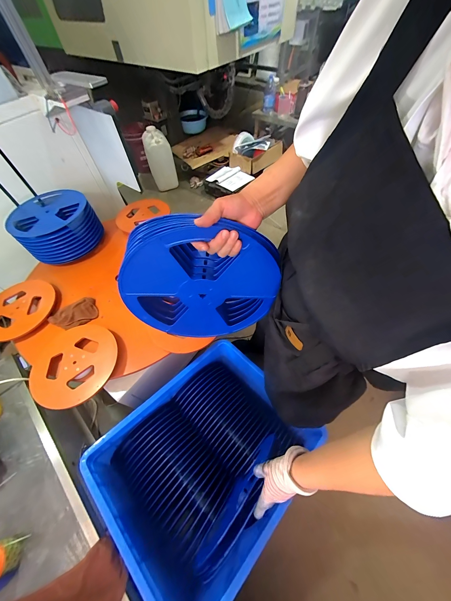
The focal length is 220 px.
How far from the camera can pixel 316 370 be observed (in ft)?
1.32

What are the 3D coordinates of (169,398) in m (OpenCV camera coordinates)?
(-0.202, 0.357, 0.817)

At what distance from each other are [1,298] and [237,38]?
2181mm

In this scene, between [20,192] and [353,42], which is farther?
[20,192]

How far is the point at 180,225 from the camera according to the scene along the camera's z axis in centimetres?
35.7

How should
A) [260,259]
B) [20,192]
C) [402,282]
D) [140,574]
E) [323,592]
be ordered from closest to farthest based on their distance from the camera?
[402,282]
[260,259]
[140,574]
[323,592]
[20,192]

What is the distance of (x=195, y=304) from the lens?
19.72 inches

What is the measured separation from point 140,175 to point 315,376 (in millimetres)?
2681

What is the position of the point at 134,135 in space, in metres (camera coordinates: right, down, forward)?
(-0.879, -1.596, 2.175)

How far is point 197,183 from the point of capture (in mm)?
2273

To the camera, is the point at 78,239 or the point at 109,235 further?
the point at 109,235

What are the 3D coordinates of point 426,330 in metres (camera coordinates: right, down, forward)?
(0.156, 0.024, 0.174)

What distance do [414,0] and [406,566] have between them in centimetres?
156.7

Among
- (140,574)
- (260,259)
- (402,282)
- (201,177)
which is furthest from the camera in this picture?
(201,177)

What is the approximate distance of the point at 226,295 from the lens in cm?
47.8

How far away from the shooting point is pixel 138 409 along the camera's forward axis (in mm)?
729

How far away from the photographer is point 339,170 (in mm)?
229

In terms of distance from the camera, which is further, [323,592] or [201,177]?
[201,177]

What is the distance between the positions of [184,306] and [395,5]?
465 mm

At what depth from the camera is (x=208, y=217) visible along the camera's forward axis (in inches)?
13.37

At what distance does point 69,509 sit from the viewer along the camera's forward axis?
1.972 feet

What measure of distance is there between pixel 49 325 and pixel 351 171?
3.378 ft

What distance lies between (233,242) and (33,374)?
0.81 metres
